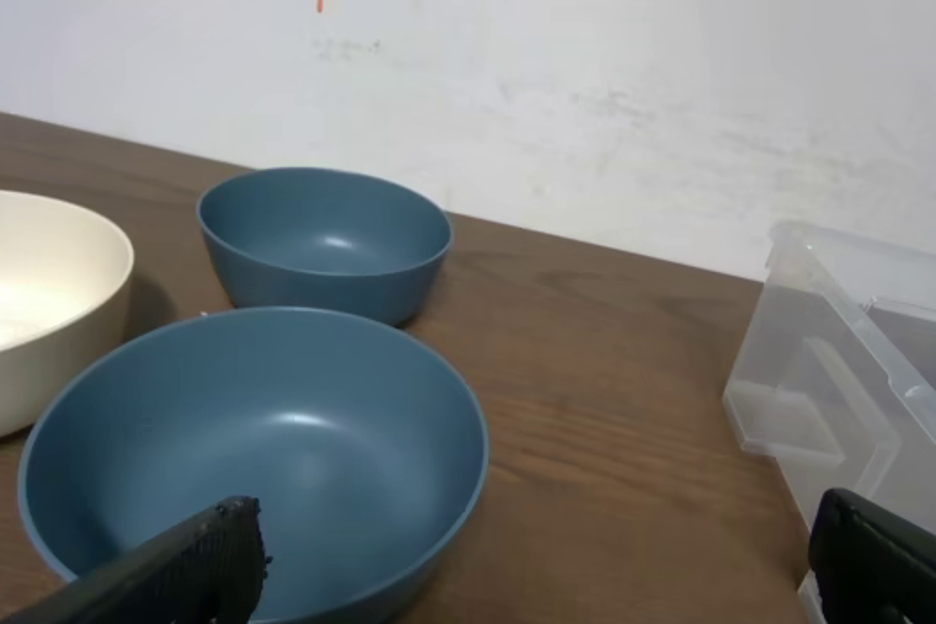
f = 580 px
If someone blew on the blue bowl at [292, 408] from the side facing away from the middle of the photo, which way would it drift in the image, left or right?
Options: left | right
right

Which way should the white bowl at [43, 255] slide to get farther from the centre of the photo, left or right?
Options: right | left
left

